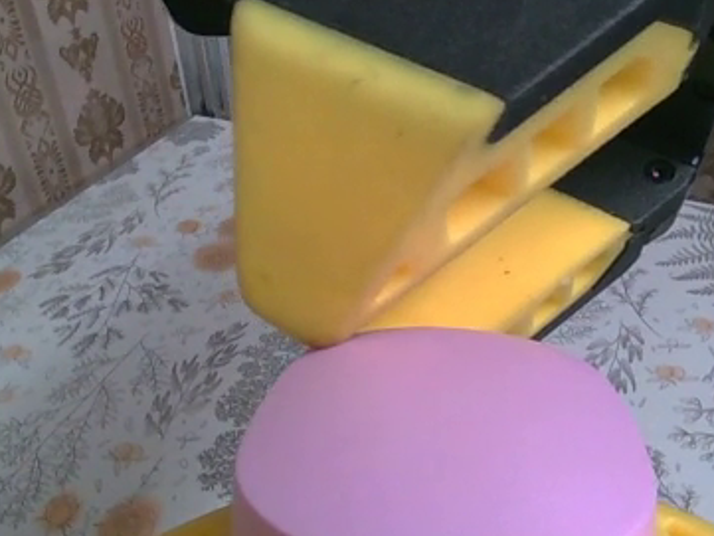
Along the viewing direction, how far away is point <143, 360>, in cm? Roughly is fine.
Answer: About 51cm.
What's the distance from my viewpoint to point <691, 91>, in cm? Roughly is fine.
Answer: About 13cm.
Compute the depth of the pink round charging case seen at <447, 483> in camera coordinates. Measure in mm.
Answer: About 63mm.
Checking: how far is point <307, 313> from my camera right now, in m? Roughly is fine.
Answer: About 0.10m.
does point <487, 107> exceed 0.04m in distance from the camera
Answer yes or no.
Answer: Yes.
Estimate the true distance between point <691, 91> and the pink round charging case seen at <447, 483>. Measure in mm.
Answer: About 100mm.
